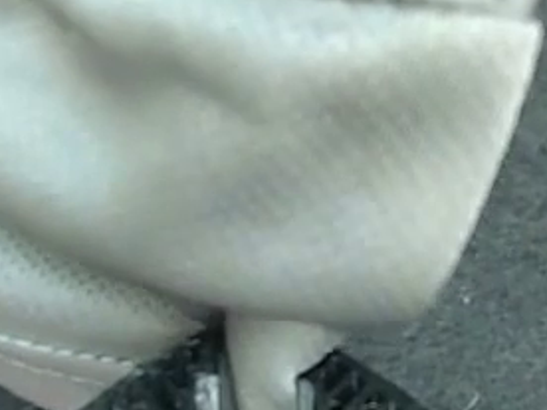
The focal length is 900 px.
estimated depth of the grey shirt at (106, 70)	0.126 metres
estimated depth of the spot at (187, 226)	0.127 metres
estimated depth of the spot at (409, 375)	0.149 metres
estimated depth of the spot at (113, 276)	0.134 metres
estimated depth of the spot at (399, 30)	0.114 metres
